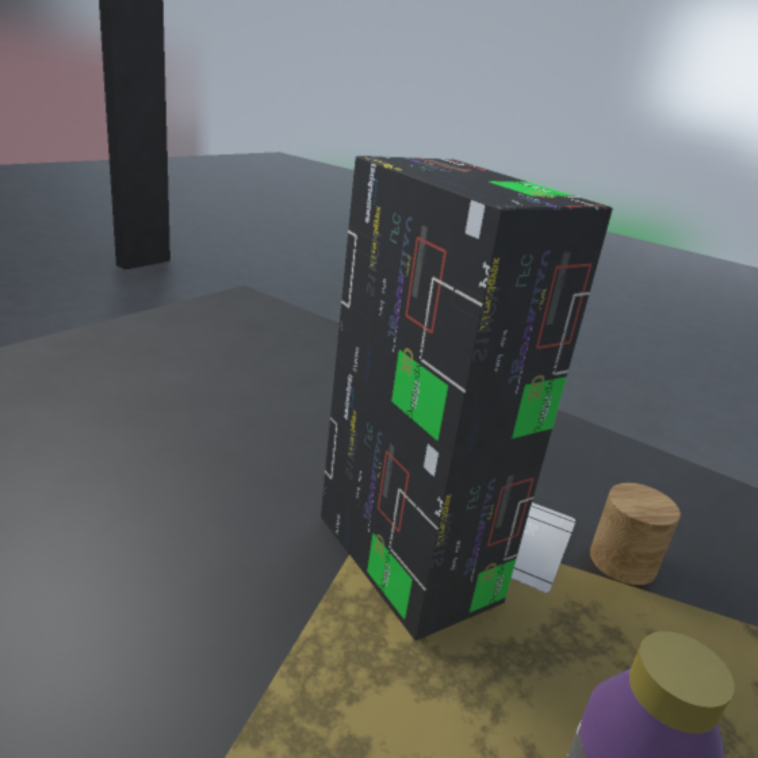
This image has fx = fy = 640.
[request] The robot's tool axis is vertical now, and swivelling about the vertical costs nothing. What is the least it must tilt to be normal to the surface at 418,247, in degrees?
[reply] 90°.
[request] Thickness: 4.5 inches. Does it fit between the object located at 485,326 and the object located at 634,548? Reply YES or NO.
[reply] NO.
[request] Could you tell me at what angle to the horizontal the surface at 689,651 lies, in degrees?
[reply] 0°.
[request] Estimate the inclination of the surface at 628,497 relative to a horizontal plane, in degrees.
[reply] 0°.
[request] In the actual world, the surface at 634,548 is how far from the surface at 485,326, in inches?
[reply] 8.5 inches.
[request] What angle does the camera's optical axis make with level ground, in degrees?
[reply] 26°.
